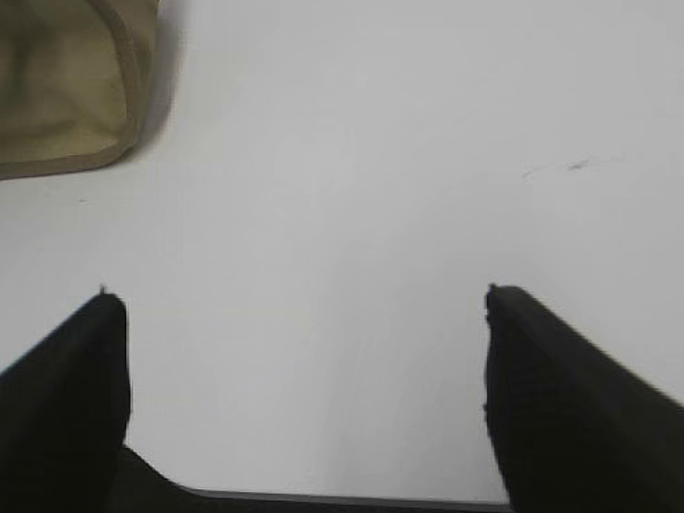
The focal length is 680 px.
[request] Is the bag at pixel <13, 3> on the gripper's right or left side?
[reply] left
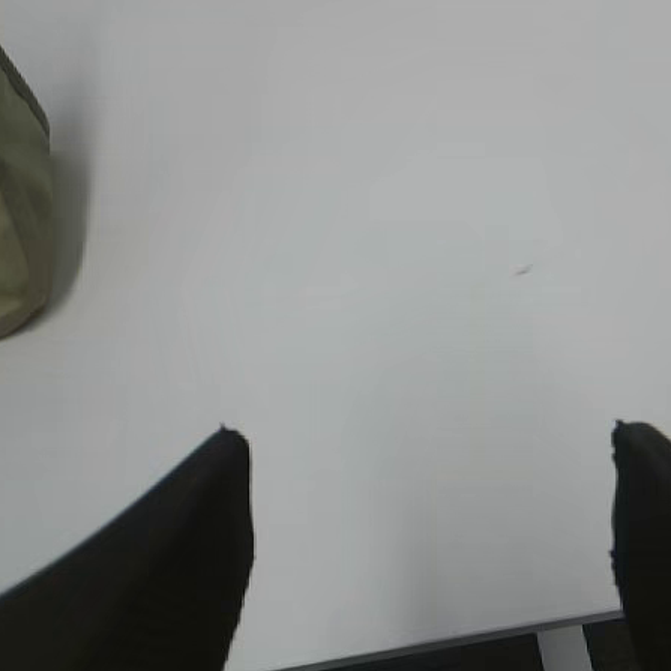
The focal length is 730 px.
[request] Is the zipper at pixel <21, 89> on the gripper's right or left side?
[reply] left
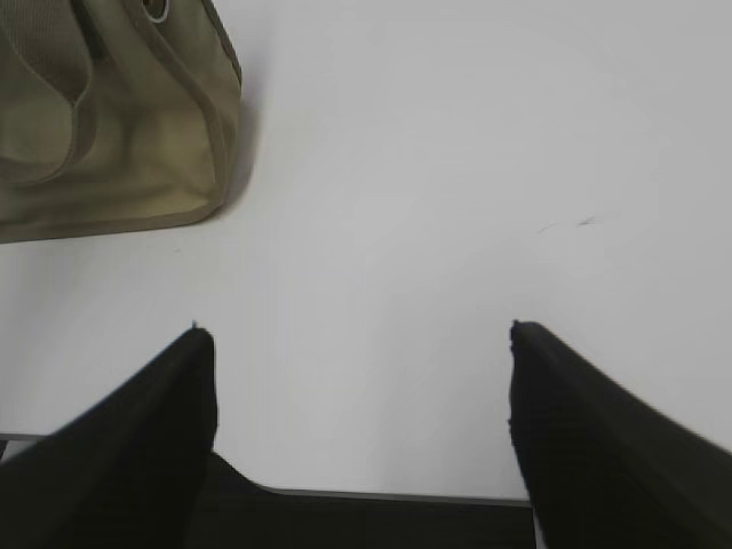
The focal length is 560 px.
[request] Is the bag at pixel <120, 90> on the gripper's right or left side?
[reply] left
